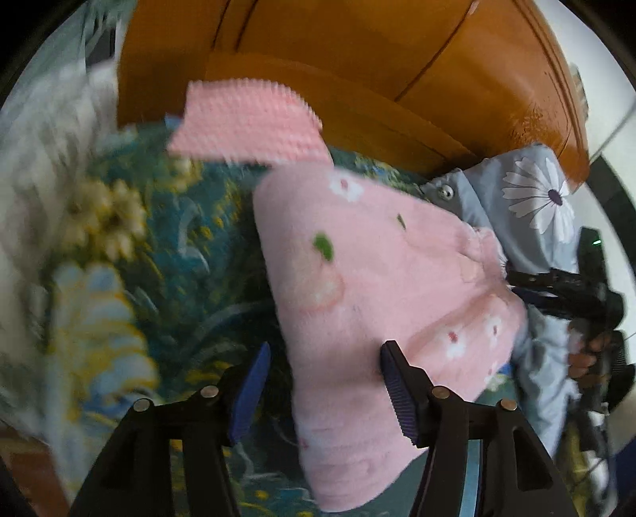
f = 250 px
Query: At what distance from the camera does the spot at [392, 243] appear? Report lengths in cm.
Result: Depth: 18.0 cm.
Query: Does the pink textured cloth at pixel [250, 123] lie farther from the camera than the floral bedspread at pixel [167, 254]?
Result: Yes
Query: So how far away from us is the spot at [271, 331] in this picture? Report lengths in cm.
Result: Somewhere near 19.1 cm.
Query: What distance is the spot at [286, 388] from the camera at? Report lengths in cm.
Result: Maybe 17.5 cm.
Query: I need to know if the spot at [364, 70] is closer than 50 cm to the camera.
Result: Yes
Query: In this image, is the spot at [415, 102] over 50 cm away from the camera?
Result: No
